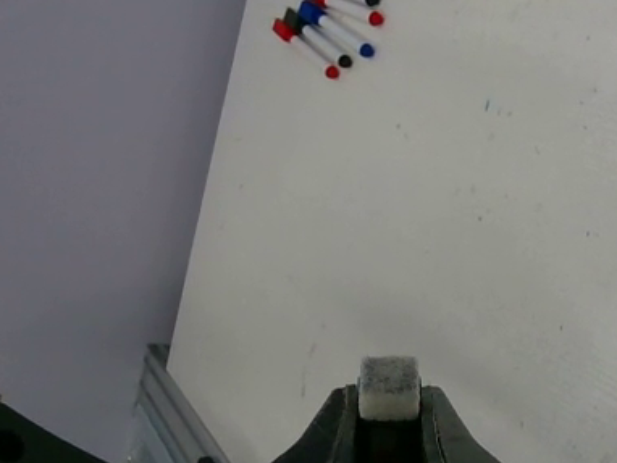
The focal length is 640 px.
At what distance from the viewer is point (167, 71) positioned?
67.0 centimetres

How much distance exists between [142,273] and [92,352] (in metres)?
0.104

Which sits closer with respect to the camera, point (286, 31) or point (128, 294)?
point (286, 31)

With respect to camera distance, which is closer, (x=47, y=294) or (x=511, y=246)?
(x=511, y=246)

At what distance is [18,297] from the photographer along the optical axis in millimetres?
668

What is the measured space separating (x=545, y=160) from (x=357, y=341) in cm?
18.1

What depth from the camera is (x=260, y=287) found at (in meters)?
0.556

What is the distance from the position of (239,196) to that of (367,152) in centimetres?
19.5

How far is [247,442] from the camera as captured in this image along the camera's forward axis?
54.6cm

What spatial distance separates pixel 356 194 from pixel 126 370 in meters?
0.426

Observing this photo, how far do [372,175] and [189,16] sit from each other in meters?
0.324

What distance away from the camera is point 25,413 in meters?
0.707

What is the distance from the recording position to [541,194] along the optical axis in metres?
0.314

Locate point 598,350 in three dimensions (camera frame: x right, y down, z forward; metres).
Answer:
(0.132, 0.054, 0.273)

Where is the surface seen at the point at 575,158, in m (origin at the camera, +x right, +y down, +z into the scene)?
(0.130, -0.036, 0.299)

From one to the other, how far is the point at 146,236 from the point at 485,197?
1.488 feet

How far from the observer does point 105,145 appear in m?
0.664

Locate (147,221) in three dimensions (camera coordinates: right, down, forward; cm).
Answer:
(-16.8, -0.9, 70.7)

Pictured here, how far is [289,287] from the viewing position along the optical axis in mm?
515

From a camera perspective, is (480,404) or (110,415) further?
(110,415)

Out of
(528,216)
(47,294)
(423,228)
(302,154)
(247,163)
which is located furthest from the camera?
(47,294)

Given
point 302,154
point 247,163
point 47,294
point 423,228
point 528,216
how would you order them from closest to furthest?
1. point 528,216
2. point 423,228
3. point 302,154
4. point 247,163
5. point 47,294

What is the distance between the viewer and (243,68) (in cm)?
63.3
